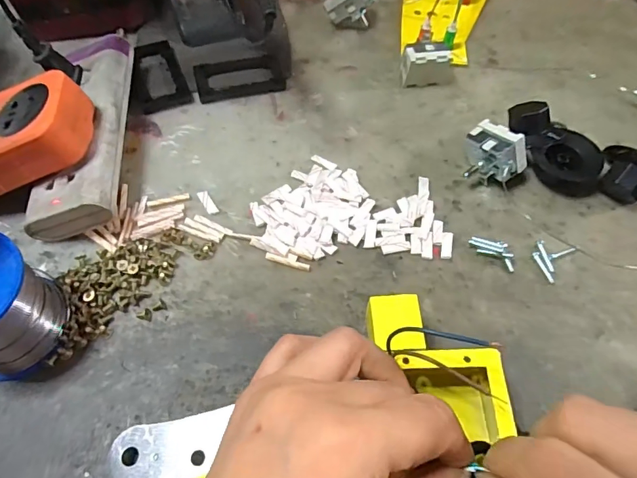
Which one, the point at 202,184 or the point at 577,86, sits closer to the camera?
the point at 202,184

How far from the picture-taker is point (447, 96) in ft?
1.27

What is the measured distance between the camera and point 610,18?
1.496 ft

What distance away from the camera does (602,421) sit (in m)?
0.15

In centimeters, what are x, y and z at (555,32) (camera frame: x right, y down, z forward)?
(22.8, -20.0, 44.1)

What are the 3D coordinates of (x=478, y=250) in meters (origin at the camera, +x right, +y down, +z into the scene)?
(0.108, 0.008, 0.308)

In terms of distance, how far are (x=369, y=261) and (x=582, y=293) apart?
138 millimetres

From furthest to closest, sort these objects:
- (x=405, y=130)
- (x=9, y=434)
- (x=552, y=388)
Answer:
1. (x=405, y=130)
2. (x=552, y=388)
3. (x=9, y=434)

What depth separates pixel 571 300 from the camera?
293mm

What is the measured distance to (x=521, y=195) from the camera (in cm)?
33.7

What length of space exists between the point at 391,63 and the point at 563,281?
0.787ft

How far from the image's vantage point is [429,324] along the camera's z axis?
0.911 ft

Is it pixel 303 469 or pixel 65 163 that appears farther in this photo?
pixel 65 163

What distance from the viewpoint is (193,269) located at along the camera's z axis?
0.29 m

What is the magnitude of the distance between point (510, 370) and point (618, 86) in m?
0.28

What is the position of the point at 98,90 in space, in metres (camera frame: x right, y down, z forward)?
(-0.164, -0.110, 0.316)

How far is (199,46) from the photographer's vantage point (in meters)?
0.41

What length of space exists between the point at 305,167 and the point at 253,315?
0.13 metres

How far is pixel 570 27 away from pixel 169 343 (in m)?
0.47

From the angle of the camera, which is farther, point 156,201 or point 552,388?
point 156,201

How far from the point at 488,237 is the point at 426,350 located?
0.12 m

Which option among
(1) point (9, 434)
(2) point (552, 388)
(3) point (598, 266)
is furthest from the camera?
(3) point (598, 266)

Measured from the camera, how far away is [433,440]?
14.5 centimetres
